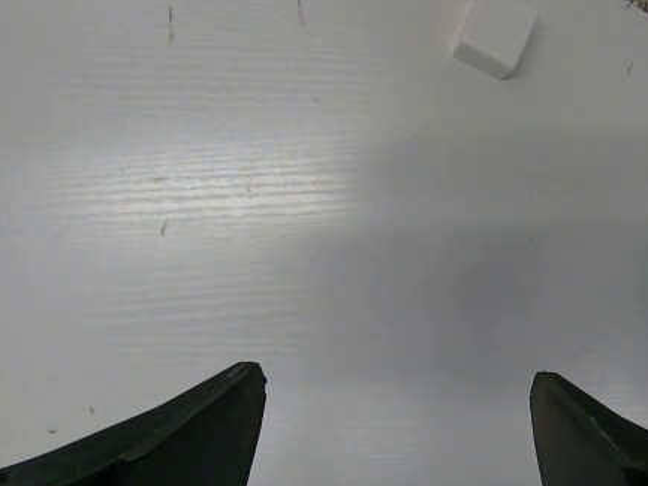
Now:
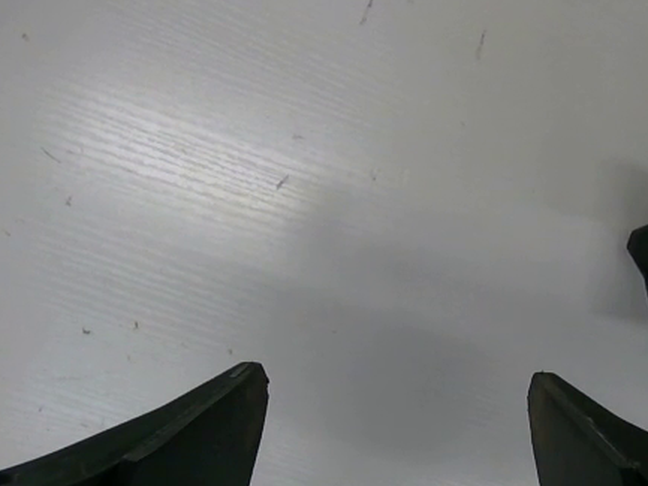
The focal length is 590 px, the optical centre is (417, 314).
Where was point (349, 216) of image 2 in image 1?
[239, 237]
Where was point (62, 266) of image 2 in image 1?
[4, 382]
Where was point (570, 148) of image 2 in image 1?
[439, 76]
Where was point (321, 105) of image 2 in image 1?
[166, 140]
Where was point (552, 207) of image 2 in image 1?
[444, 145]
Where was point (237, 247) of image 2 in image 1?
[148, 307]
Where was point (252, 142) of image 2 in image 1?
[118, 203]
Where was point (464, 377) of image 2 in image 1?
[420, 351]
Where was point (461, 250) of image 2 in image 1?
[365, 227]
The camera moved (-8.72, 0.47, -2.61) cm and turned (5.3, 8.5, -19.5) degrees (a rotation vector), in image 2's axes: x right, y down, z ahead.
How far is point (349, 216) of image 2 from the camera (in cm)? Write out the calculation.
In image 1: (239, 237)
Lens distortion: small
Without the rotation = (239, 237) rotated by (-5.3, -8.5, 19.5) degrees = (172, 216)
Parallax in x = 172 - 349 = -177 px
Pixels from centre = 172 - 417 = -245 px
Depth = (focal length · move right - pixels from centre · move ahead) / parallax = (590 · (-8.72) - (-245) · (-2.61)) / (-177) = (-5144.8 - 639.45) / (-177) = -5784.25 / (-177) = 32.7 cm
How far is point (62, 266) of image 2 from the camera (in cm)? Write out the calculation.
In image 1: (4, 382)
Lens distortion: small
Without the rotation = (4, 382) rotated by (-5.3, -8.5, 19.5) degrees = (-152, 271)
Parallax in x = -152 - 62 = -214 px
Pixels from centre = -152 - 417 = -569 px
Depth = (focal length · move right - pixels from centre · move ahead) / parallax = (590 · (-8.72) - (-569) · (-2.61)) / (-214) = (-5144.8 - 1485.09) / (-214) = -6629.89 / (-214) = 31.0 cm
